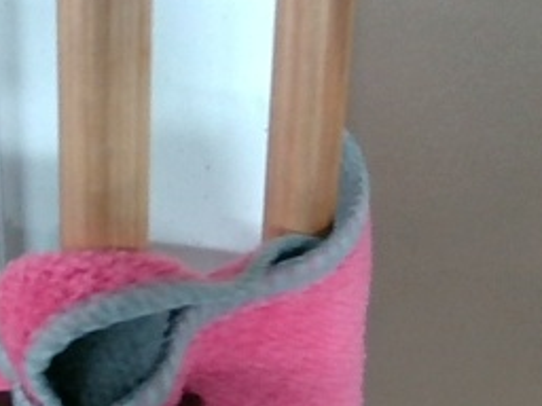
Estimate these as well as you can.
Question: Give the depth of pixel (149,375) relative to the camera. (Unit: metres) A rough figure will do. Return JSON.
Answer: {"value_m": 0.14}

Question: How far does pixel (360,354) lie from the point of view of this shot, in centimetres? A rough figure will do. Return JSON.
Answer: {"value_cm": 18}

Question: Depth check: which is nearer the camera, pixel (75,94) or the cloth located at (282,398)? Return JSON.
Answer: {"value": "pixel (75,94)"}

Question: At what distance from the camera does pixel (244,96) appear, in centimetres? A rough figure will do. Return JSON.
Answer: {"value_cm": 25}

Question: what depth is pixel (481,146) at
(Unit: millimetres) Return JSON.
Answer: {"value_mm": 277}

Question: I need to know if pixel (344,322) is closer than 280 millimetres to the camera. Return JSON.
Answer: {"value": true}

